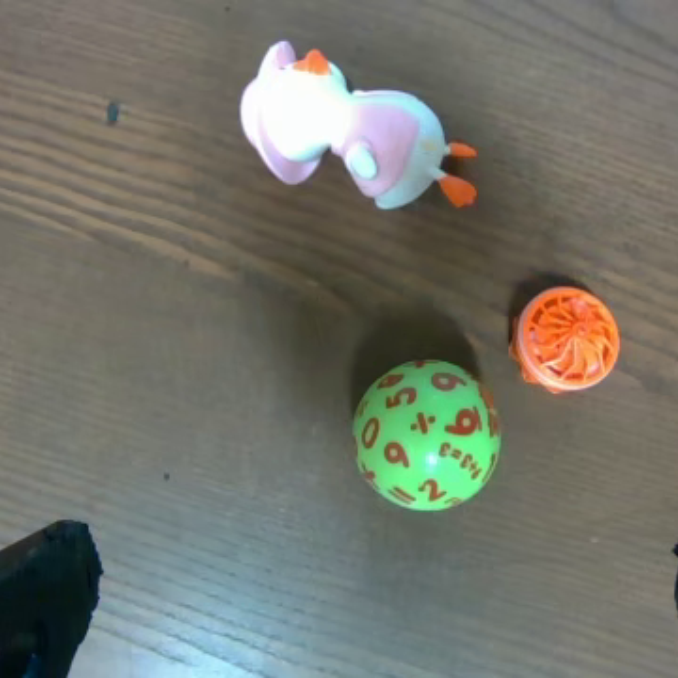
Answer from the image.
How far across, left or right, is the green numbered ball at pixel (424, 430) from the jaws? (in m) Right by 0.019 m.
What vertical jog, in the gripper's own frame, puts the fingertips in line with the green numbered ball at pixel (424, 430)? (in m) Down by 0.068 m.
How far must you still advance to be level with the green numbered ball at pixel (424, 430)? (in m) 0.134 m.
